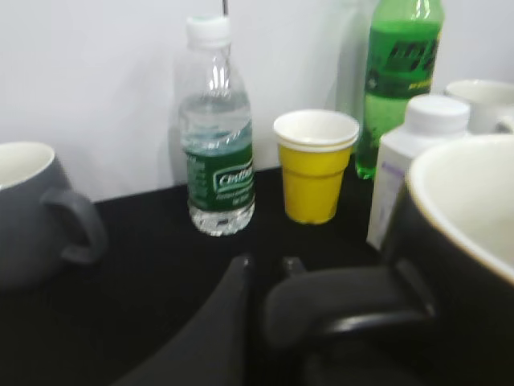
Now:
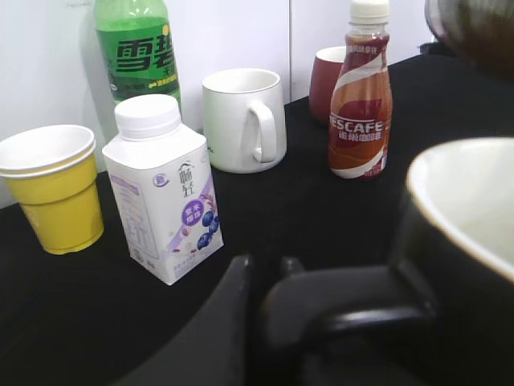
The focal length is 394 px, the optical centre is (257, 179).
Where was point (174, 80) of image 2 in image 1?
[429, 84]
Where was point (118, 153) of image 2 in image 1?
[400, 144]
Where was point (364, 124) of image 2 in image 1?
out of view
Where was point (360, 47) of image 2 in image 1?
out of view
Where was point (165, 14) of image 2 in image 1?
[441, 19]
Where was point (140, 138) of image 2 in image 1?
[427, 135]
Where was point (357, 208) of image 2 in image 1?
out of view
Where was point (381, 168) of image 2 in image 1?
out of view
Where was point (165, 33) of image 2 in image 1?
[438, 38]
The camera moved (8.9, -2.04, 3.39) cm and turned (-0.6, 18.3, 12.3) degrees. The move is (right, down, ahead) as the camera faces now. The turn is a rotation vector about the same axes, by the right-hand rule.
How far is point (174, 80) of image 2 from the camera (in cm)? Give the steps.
Same point in image 1: (429, 84)
Lens distortion: small
Corrected for the turn = (429, 84) rotated by (0.6, -18.3, -12.3) degrees = (272, 67)
Parallax in x = 272 - 174 = 98 px
Pixels from centre = 272 - 257 = 15 px
Depth = (focal length * move right - pixels from centre * move ahead) / parallax = (394 * 8.9 - 15 * 3.39) / 98 = (3506.6 - 50.85) / 98 = 3455.75 / 98 = 35.3 cm
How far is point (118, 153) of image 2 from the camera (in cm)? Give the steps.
Same point in image 1: (400, 144)
Lens distortion: small
Corrected for the turn = (400, 144) rotated by (0.6, -18.3, -12.3) degrees = (259, 127)
Parallax in x = 259 - 118 = 141 px
Pixels from centre = 259 - 257 = 2 px
Depth = (focal length * move right - pixels from centre * move ahead) / parallax = (394 * 8.9 - 2 * 3.39) / 141 = (3506.6 - 6.78) / 141 = 3499.82 / 141 = 24.8 cm
